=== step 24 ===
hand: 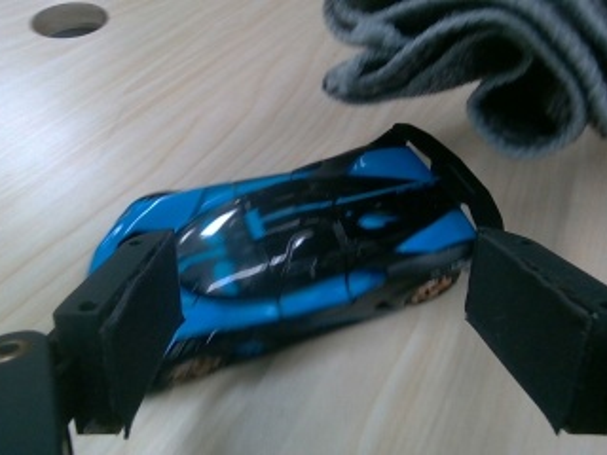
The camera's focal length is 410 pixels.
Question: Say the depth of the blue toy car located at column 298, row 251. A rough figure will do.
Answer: 142 mm.

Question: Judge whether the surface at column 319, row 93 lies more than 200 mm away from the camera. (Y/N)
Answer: Y.

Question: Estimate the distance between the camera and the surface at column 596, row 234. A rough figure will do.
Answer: 198 mm.

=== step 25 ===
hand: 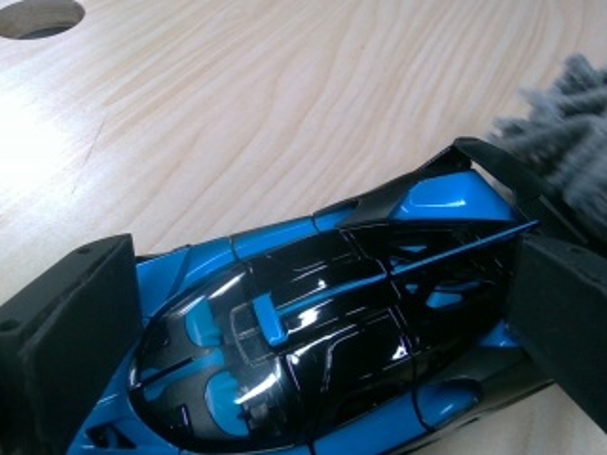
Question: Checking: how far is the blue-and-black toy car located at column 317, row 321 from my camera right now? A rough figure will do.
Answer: 82 mm.

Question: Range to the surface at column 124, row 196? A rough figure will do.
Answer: 149 mm.

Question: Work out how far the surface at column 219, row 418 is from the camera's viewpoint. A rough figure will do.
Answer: 85 mm.

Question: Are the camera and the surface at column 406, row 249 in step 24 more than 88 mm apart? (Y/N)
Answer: Y.

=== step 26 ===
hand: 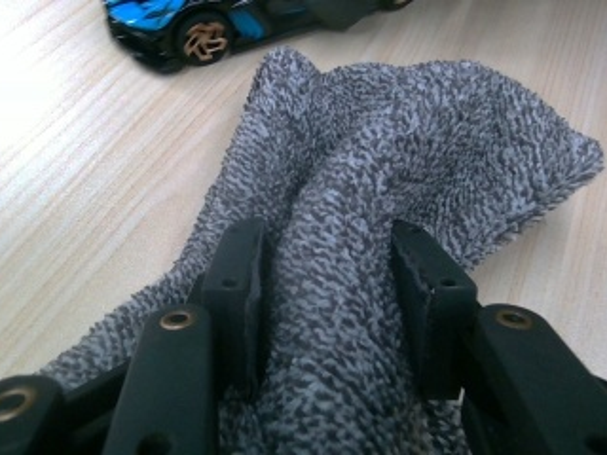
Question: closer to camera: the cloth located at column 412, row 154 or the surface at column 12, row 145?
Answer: The cloth located at column 412, row 154.

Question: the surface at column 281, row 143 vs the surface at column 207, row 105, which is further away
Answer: The surface at column 207, row 105.

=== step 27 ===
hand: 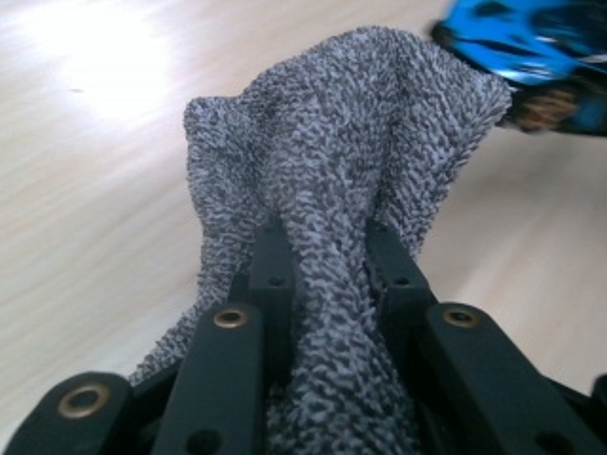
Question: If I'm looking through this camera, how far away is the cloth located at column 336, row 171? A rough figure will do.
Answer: 97 mm.

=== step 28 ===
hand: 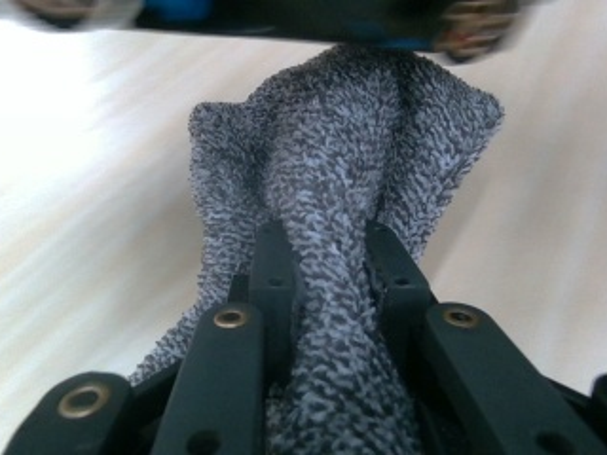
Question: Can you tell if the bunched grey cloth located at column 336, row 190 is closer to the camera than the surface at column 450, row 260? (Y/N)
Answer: Y.

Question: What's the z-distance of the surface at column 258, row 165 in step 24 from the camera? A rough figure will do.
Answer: 205 mm.

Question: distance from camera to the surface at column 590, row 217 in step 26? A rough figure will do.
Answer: 142 mm.

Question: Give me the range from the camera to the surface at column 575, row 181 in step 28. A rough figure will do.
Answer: 203 mm.

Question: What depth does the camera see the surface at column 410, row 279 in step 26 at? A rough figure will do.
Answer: 79 mm.

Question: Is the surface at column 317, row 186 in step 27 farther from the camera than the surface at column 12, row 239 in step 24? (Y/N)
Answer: N.

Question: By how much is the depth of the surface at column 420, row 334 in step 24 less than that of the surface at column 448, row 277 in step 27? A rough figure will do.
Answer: 47 mm.

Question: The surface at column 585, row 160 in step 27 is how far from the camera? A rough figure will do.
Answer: 263 mm.

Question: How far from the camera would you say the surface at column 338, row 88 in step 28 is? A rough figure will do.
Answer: 105 mm.

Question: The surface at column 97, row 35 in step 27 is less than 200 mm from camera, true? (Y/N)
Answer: N.

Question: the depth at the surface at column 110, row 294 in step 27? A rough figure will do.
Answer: 179 mm.

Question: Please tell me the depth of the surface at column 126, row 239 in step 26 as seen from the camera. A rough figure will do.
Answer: 128 mm.

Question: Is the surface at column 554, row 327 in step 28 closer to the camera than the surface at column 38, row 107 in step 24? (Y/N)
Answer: Y.

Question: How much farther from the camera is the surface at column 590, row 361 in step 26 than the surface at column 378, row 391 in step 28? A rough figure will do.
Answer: 49 mm.

